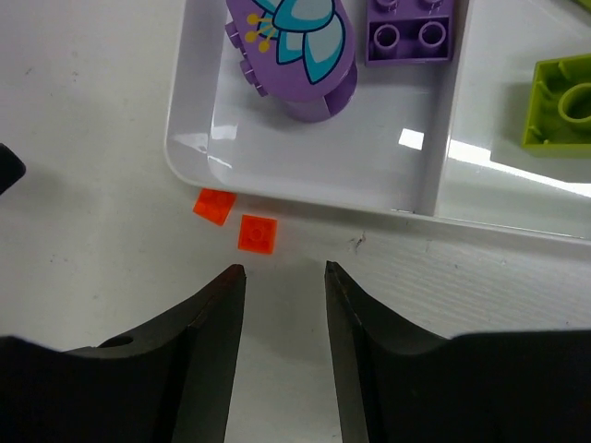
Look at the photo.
> If the lime green brick at x=559, y=114 drifted to the right in the image and the purple brick at x=409, y=31 didn't move, would the two get closer horizontally?
No
> Would it be wrong to deny that the lime green brick at x=559, y=114 is to the right of the purple brick at x=409, y=31, from the camera's perspective?
Yes
